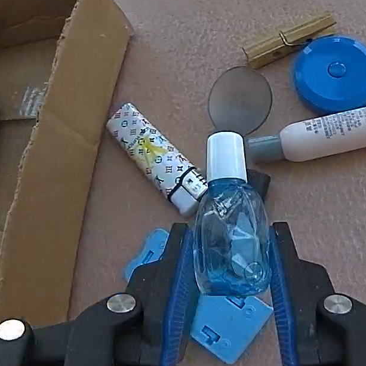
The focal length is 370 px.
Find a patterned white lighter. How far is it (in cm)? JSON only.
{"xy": [154, 155], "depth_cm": 20.5}
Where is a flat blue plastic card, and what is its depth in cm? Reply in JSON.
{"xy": [221, 324], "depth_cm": 16.4}
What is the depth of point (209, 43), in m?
0.240
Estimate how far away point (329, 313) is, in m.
0.073
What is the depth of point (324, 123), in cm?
17.9
